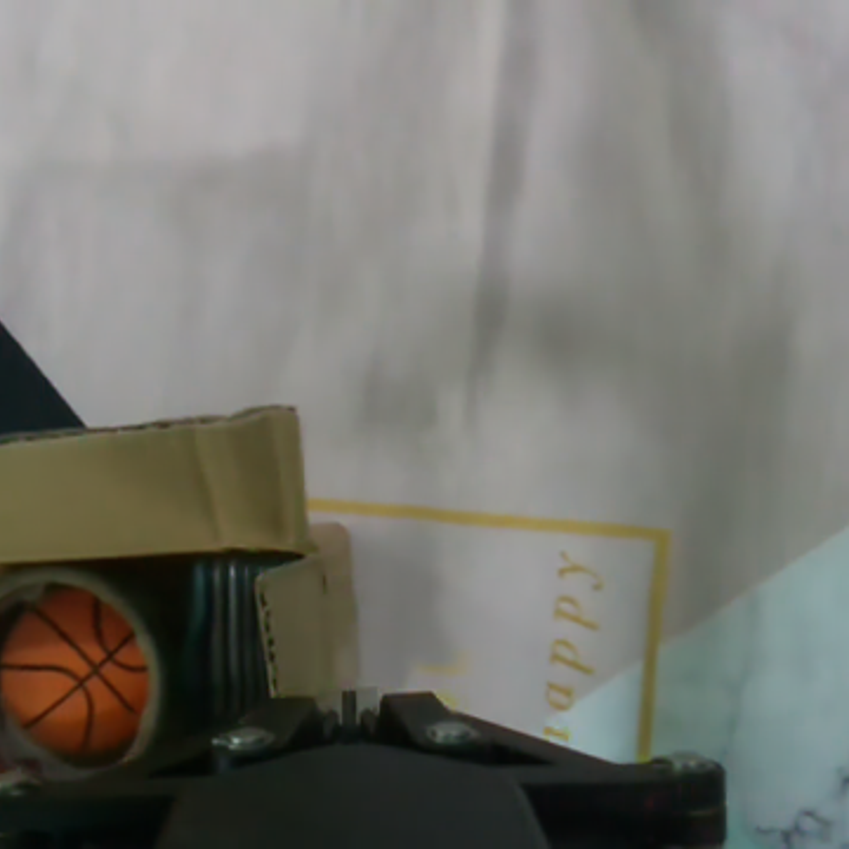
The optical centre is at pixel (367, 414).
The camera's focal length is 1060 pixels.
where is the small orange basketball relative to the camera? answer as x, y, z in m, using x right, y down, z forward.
(-0.101, 0.094, 0.367)
